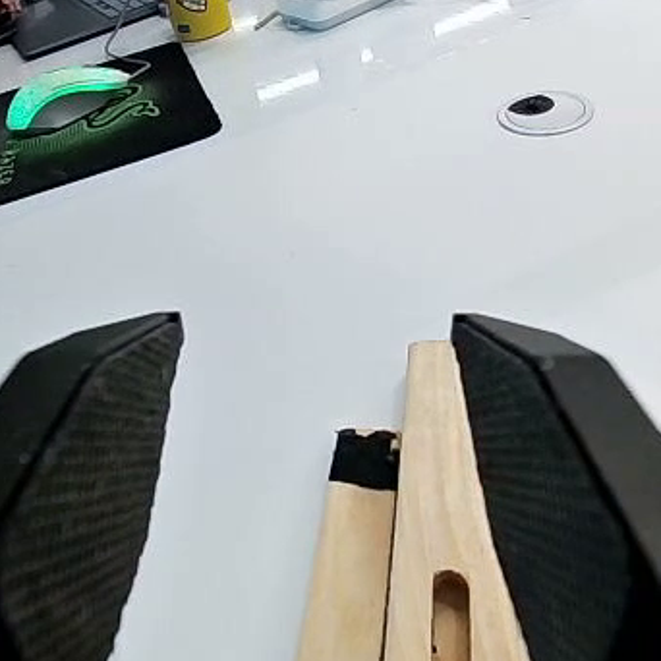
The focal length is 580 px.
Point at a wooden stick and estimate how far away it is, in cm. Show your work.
Position in the image: (346, 605)
Edges: (316, 568), (387, 575)
Span in the image = sqrt((387 - 316)^2 + (575 - 568)^2) = 71 px
Real span: about 2.3 cm
Depth = focal length * real span / span in the image = 580 * 2.3 / 71 = 18.8 cm
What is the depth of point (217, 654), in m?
0.188
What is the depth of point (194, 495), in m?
0.233
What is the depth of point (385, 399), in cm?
24.8
